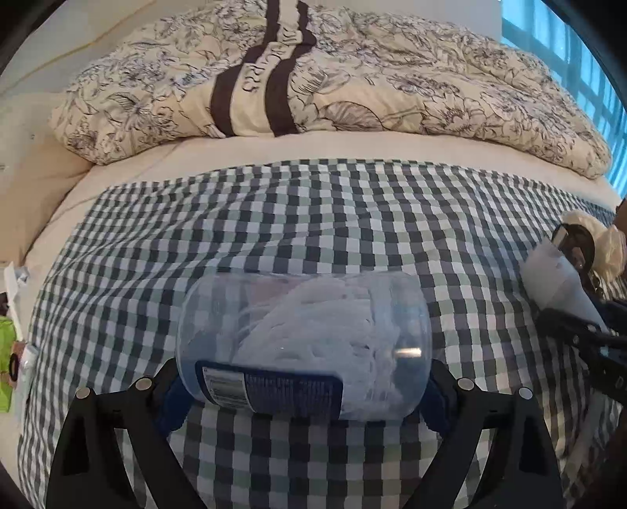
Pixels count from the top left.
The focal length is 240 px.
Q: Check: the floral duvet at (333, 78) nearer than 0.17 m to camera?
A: No.
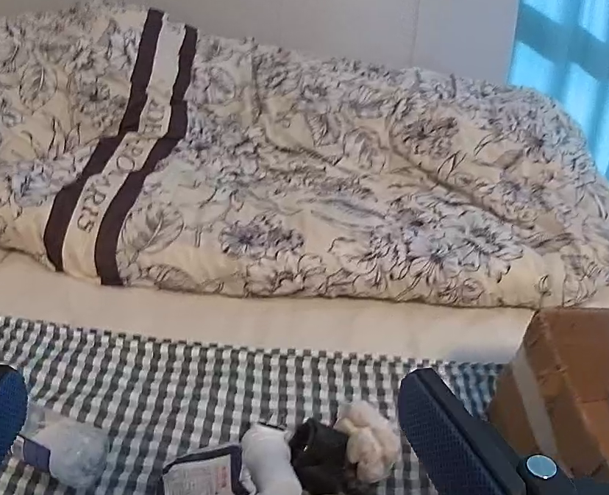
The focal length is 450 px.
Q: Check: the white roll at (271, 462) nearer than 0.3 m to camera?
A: No.
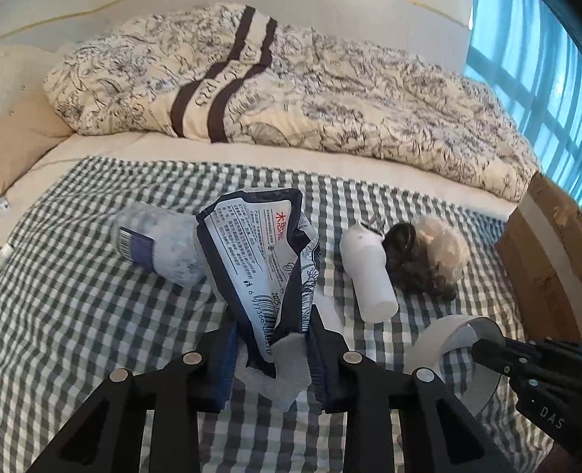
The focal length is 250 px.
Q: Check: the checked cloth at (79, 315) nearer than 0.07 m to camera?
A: No.
